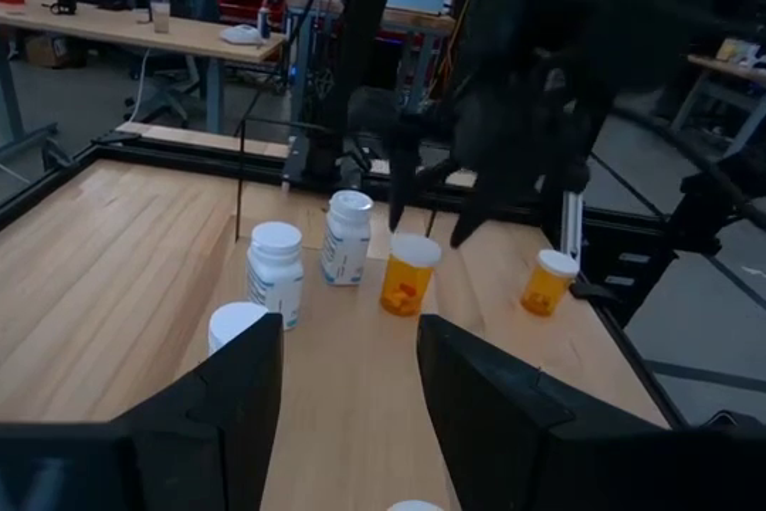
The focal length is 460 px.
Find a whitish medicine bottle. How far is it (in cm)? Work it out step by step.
Position in the image: (274, 253)
Edges: (247, 275), (302, 275)
Size in the image = 302 - 247 = 55 px
Actual size ≈ 4.5 cm
Depth = focal length · actual size / size in the image = 460 · 4.5 / 55 = 37.6 cm
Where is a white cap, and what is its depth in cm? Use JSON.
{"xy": [555, 261], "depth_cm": 51.2}
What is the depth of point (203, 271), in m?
0.531
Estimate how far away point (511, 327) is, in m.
0.517
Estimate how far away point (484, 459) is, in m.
0.075
